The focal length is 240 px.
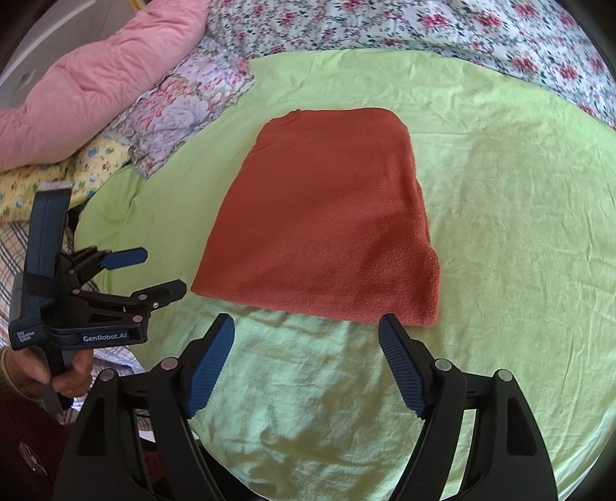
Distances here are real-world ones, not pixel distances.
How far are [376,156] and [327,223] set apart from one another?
97mm

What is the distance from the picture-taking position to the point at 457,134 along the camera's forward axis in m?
0.27

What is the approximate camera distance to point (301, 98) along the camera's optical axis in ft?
1.41

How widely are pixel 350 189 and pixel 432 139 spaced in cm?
18.3

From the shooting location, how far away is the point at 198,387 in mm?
69

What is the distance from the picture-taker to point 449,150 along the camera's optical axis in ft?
0.87

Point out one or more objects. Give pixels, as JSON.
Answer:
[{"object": "pink pillow", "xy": [100, 80]}, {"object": "floral quilt", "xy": [481, 34]}]

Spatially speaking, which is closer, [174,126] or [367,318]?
[367,318]

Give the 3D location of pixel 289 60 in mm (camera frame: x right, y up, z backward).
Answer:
(-40, 474, -440)

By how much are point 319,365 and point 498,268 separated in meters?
0.19

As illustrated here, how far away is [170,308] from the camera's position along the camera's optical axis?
0.27 meters

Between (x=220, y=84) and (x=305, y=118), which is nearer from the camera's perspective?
(x=305, y=118)

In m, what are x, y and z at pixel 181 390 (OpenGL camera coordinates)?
(-0.043, -0.047, -0.064)

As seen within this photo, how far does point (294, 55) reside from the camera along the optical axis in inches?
17.10

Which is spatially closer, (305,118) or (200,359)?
(200,359)

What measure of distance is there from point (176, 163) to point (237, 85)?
0.29m

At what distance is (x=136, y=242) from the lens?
36.9 cm

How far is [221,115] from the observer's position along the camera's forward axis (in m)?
0.53
